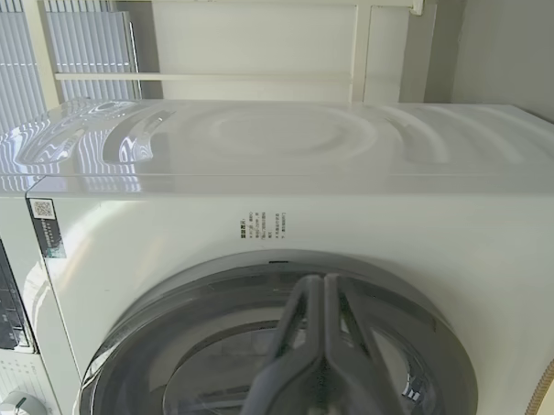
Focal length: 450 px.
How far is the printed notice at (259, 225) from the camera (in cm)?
43.1
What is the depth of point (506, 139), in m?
0.556
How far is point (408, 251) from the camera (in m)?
0.461
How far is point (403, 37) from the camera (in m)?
1.166
